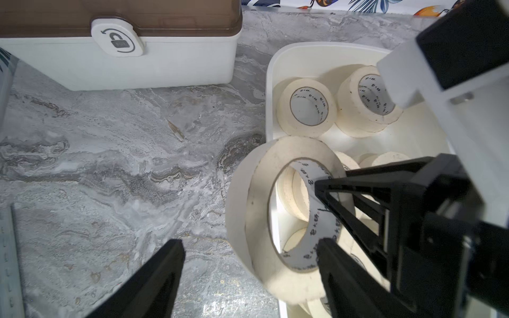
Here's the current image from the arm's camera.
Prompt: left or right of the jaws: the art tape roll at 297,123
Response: Right.

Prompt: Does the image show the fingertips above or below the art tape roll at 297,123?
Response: Below.

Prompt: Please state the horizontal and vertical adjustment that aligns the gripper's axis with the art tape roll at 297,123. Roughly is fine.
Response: 4 in to the right; 1 in down.

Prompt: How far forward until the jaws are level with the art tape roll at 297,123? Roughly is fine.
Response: 10 in.

